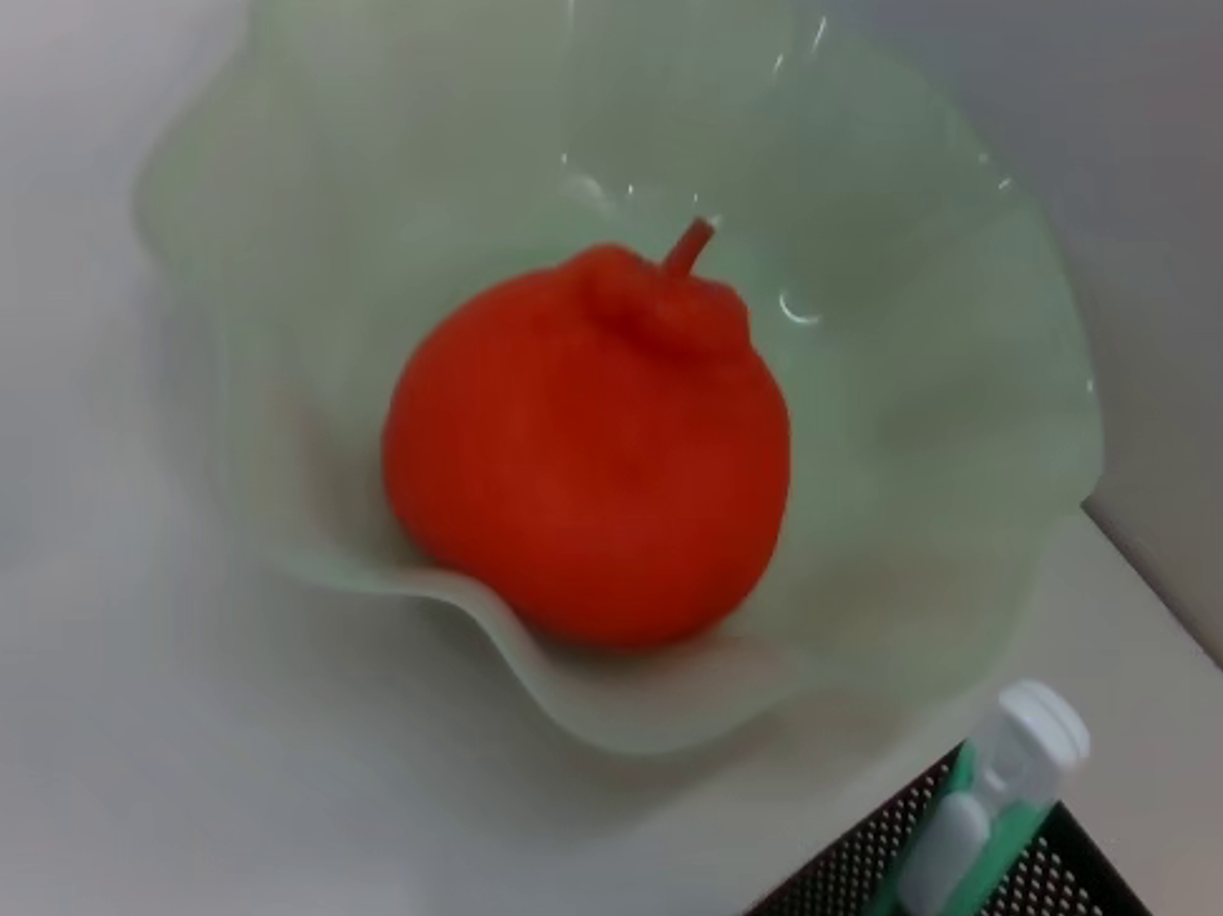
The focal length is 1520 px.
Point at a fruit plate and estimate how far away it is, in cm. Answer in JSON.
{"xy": [451, 104], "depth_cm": 37.4}
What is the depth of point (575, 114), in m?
0.395
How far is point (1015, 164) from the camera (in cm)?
39.3
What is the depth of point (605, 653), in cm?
31.9
